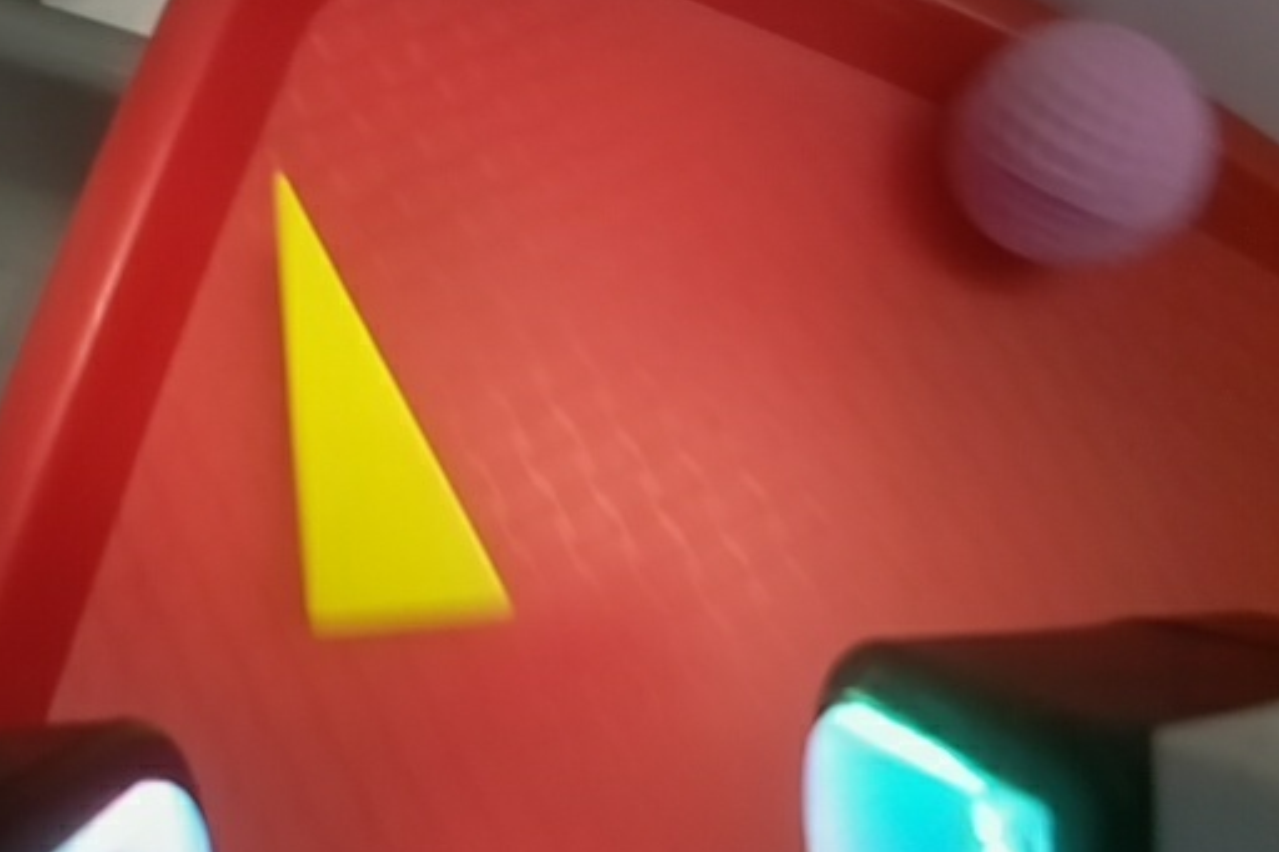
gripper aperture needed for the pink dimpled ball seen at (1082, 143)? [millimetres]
approximately 43 millimetres
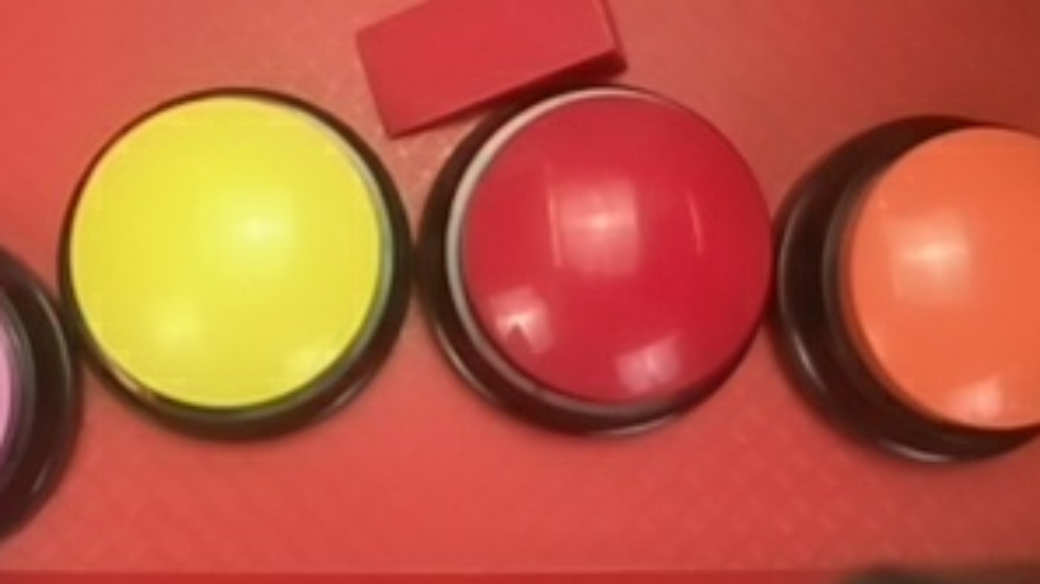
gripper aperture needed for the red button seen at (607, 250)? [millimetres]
approximately 79 millimetres
